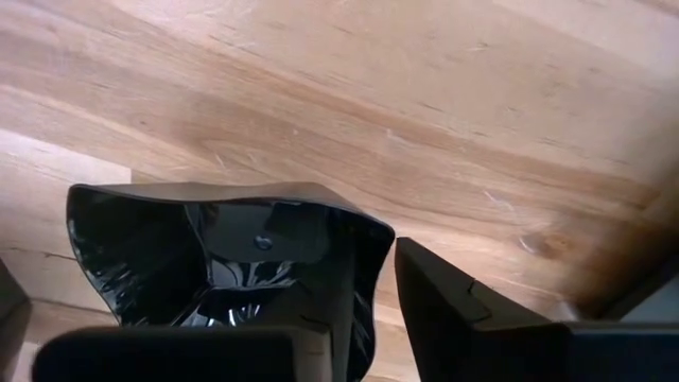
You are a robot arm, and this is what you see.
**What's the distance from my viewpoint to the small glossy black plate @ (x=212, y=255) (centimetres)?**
11.0

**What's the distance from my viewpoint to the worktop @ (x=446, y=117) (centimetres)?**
10.8

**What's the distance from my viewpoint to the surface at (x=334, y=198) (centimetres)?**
11.9

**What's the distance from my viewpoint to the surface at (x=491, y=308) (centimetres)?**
6.2

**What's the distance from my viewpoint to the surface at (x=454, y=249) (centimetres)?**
13.7

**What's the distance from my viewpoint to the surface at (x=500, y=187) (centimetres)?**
12.0

